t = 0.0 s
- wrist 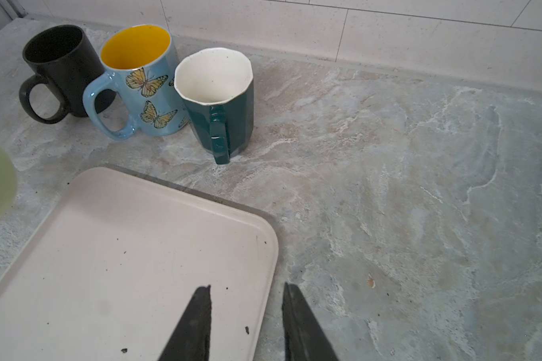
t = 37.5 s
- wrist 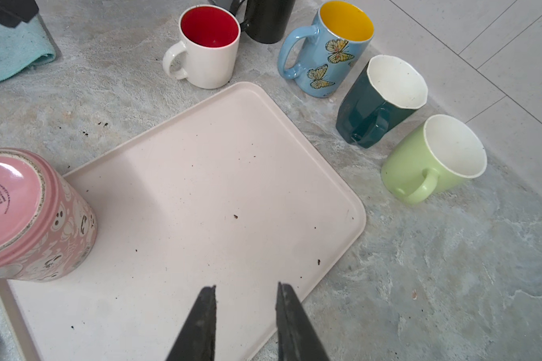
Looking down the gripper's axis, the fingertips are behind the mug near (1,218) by 9 cm.
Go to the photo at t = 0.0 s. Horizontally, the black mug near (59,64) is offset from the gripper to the left.
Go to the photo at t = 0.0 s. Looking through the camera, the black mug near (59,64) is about 34 cm away.
